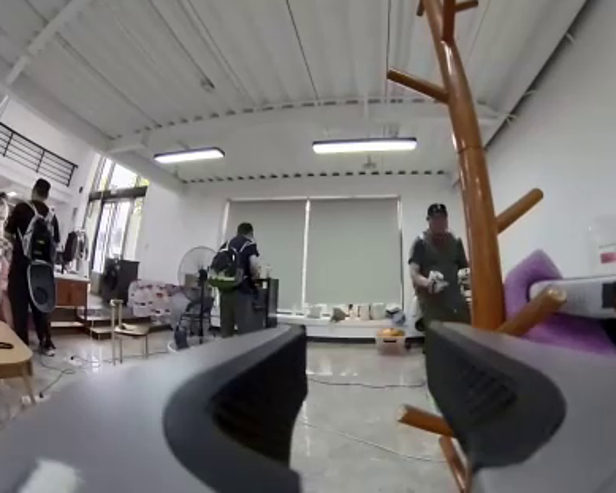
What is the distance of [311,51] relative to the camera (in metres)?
1.593

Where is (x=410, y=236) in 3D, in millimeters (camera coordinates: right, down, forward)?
(1692, -132, 3702)

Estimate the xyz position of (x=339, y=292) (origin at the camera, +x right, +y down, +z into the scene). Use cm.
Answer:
(51.5, 78.1, 402.0)

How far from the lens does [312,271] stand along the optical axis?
4155 millimetres

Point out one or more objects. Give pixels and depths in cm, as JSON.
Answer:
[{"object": "pole", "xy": [467, 191], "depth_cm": 20.1}]

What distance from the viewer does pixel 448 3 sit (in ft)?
0.581

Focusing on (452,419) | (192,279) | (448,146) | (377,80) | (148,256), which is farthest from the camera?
(148,256)

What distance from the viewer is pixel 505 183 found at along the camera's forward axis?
2.003 meters

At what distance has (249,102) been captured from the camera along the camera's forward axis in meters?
2.332

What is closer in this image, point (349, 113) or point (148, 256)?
point (349, 113)

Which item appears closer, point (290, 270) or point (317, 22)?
point (317, 22)

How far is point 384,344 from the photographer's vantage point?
296.6cm

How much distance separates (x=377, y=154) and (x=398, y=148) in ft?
3.155

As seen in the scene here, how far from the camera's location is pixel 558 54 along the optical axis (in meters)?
0.823

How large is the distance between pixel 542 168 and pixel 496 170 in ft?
2.961

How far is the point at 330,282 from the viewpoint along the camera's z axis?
407.1 centimetres

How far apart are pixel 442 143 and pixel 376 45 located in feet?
5.901

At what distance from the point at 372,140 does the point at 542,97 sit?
1721mm
